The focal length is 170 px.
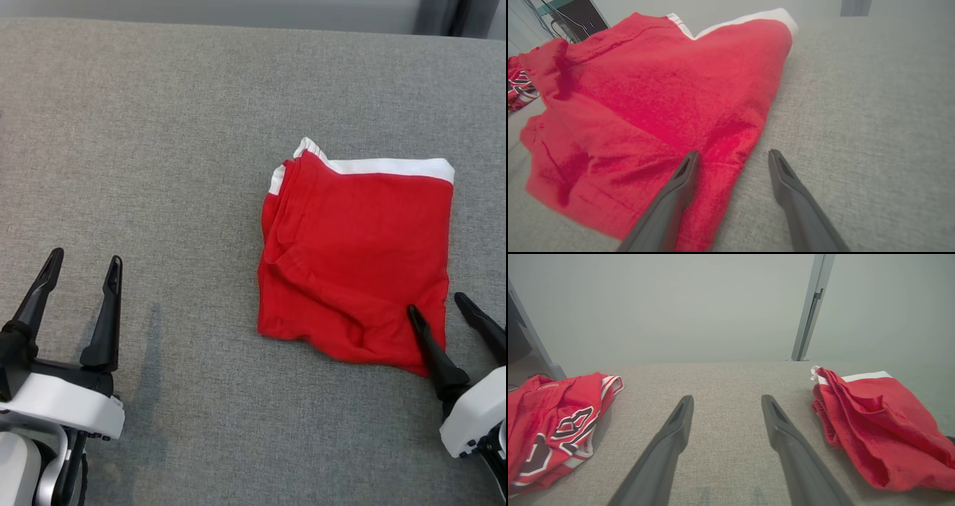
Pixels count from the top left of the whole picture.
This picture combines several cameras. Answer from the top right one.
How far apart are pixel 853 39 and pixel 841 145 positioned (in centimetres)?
13.7

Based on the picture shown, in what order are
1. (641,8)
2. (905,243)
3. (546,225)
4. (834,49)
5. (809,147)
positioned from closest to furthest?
(905,243)
(809,147)
(546,225)
(834,49)
(641,8)

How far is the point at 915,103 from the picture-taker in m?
0.100

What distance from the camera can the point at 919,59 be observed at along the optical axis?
124mm

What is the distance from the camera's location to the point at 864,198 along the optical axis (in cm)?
7.8

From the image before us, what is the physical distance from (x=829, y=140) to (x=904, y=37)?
14.5 cm

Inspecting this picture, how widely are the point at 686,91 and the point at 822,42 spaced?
151mm

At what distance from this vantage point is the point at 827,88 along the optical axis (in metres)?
0.128

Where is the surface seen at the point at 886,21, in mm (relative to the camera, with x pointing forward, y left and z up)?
(174, -166, 127)

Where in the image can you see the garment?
(647, 98)

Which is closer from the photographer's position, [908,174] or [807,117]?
[908,174]

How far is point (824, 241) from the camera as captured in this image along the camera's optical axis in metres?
0.056

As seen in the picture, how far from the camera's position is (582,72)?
0.419ft

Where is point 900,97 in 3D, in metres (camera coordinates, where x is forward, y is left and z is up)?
(0.106, -0.108, 0.027)

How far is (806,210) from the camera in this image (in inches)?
2.62

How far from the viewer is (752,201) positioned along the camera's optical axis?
0.303ft

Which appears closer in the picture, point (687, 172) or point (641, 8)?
point (687, 172)

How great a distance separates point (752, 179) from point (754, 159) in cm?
1.2
